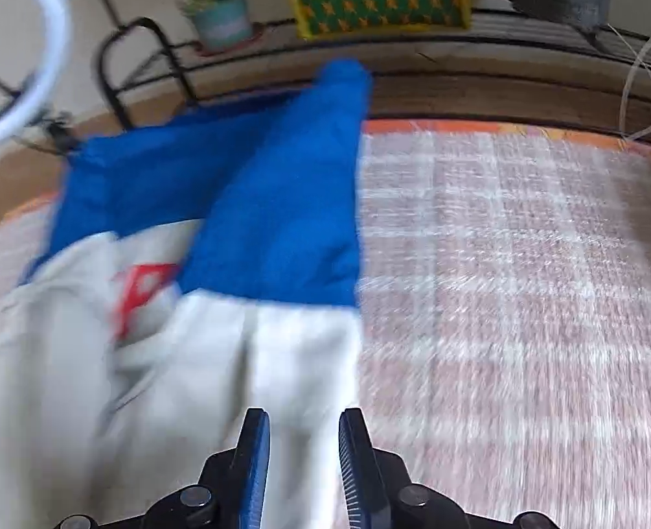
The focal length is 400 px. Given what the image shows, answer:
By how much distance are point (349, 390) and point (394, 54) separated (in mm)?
1039

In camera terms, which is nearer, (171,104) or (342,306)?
(342,306)

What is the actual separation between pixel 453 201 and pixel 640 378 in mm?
157

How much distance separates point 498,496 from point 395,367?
0.079m

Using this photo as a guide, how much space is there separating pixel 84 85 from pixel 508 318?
5.585 feet

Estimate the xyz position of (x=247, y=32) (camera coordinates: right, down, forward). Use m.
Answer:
(-0.161, -0.517, 0.763)

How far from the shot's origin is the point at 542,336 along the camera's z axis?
180mm

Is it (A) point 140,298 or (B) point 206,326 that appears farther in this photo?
(A) point 140,298

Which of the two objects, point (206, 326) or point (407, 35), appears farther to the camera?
point (407, 35)

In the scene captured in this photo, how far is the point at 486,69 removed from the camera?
89.8 cm

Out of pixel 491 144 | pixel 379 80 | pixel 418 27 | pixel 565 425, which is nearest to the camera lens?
pixel 565 425

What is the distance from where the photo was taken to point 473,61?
0.930 metres

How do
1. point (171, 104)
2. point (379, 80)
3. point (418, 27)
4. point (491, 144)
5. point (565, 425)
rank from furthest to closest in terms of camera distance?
point (171, 104), point (379, 80), point (418, 27), point (491, 144), point (565, 425)

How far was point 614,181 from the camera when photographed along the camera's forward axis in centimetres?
23.8

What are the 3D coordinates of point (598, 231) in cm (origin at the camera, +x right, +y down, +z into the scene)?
(17.5, -2.7, 21.4)

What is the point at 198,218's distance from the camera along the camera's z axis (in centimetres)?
25.4

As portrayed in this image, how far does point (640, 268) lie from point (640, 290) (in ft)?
0.056

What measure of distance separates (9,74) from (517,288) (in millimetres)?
2009

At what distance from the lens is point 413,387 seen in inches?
7.01

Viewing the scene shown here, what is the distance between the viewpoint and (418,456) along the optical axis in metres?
0.157

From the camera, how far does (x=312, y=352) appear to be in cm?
17.7

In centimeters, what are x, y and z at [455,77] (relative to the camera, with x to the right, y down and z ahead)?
(33.2, -48.4, 90.4)

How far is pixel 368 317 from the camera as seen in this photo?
0.679 feet
